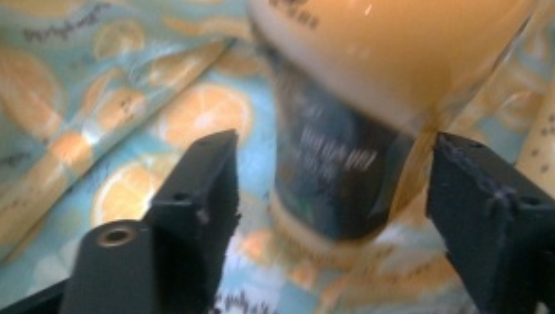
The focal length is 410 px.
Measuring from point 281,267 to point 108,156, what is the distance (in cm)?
9.8

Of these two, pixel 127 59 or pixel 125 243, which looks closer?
pixel 125 243

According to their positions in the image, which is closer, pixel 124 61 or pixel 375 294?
pixel 375 294

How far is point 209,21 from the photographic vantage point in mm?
154

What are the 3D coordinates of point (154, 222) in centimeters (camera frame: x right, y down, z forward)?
(-2.2, 1.2, 7.6)

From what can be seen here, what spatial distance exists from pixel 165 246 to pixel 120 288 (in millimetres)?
19

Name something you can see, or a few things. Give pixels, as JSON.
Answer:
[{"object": "bottle", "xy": [385, 42]}]

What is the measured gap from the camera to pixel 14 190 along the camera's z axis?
18.0cm

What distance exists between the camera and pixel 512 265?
0.240ft

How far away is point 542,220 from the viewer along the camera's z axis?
0.069 meters

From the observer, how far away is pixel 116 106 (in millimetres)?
198

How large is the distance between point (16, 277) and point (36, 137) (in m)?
0.066

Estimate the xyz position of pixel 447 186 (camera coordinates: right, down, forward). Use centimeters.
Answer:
(3.9, 0.7, 9.4)

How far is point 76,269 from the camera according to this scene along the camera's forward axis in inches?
2.51

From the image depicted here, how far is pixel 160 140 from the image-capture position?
202 millimetres

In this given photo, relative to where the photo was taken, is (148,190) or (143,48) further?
(143,48)

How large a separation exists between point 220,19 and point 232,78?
0.244 feet

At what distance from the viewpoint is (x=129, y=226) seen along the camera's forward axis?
0.075 meters
